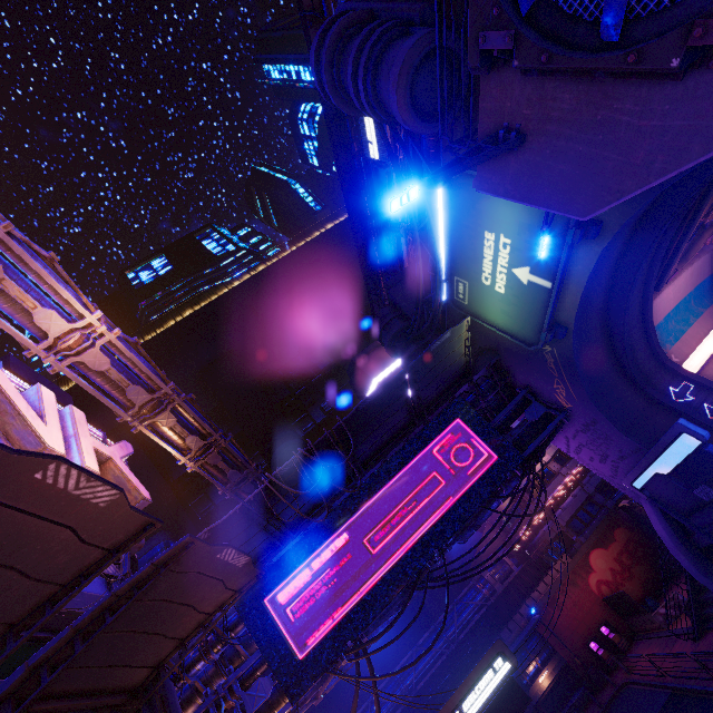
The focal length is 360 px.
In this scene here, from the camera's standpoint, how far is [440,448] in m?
17.8

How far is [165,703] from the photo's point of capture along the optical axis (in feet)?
31.9

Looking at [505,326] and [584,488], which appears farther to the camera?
[584,488]

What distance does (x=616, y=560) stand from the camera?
32.1 meters

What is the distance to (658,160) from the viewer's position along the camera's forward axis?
5.68 meters

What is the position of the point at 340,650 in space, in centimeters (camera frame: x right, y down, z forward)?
(-64, 1172, 1423)

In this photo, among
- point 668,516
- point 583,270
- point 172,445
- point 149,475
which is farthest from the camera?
point 172,445

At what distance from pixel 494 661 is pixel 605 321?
14.8m

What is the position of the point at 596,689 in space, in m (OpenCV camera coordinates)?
(18.45, 25.55, 27.39)

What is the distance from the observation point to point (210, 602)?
965 cm

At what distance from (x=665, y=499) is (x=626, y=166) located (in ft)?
59.5

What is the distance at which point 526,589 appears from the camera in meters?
32.3

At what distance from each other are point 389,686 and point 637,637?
20.0 m

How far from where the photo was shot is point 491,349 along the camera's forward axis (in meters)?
20.7

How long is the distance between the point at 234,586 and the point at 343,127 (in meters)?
44.9

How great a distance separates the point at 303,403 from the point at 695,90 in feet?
256

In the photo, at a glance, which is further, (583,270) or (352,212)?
(352,212)

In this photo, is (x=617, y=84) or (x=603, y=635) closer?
(x=617, y=84)

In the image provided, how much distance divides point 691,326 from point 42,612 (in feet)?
93.5

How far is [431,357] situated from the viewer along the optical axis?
1677cm

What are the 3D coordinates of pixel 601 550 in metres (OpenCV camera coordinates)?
(22.49, 17.88, 32.78)

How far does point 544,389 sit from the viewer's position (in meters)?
19.2

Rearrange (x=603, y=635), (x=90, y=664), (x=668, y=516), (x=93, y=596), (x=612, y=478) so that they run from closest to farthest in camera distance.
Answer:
(x=90, y=664), (x=93, y=596), (x=668, y=516), (x=612, y=478), (x=603, y=635)
